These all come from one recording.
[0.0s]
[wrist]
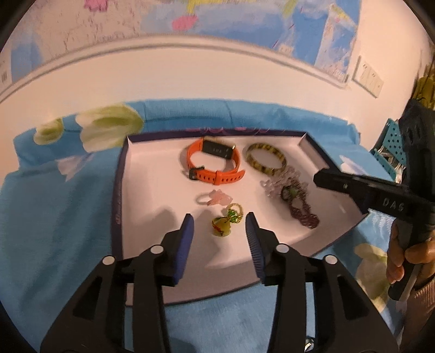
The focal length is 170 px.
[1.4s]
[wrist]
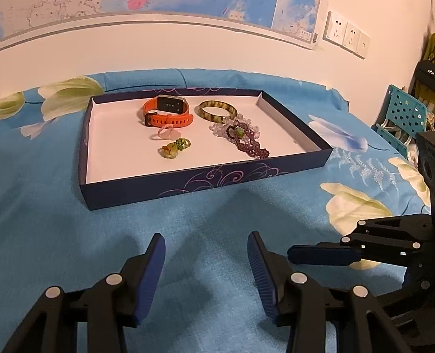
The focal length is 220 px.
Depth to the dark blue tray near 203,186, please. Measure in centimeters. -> The distance between the lens and the dark blue tray near 203,186 is 20.4 cm.
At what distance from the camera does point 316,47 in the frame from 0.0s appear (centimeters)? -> Point 316,47 in the frame from 0.0s sits 22.8 cm from the camera.
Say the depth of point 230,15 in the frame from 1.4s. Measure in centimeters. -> The distance between the lens and point 230,15 in the frame from 1.4s is 33.2 cm.
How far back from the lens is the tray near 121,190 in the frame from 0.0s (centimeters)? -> The tray near 121,190 in the frame from 0.0s lies at roughly 14.2 cm from the camera.
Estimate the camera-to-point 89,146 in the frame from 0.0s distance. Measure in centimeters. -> Point 89,146 in the frame from 0.0s sits 22.1 cm from the camera.
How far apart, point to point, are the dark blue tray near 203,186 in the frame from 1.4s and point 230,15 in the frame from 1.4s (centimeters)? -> The 3D distance between the dark blue tray near 203,186 in the frame from 1.4s and point 230,15 in the frame from 1.4s comes to 34.9 cm.
